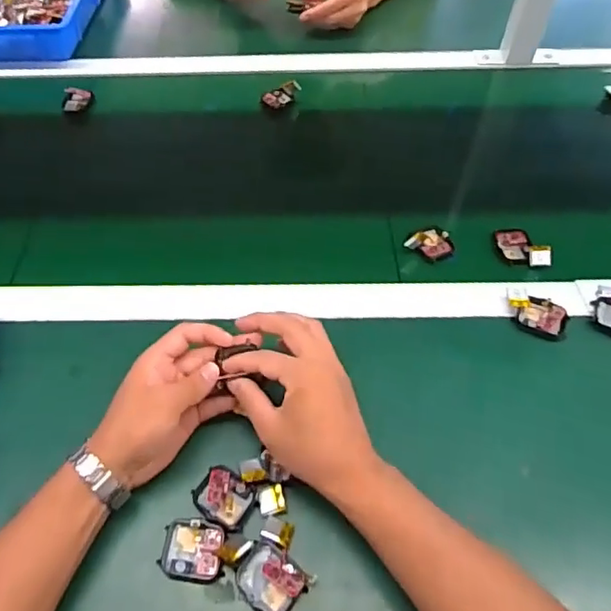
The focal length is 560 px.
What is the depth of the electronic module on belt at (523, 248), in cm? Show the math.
Endpoints: (493, 243), (551, 251)
Real span ≈ 6.3 cm
Span in the image = √((551 − 493)² + (251 − 243)²) = 59 px
Depth = focal length × real span / span in the image = 560 × 6.3 / 59 = 59.8 cm
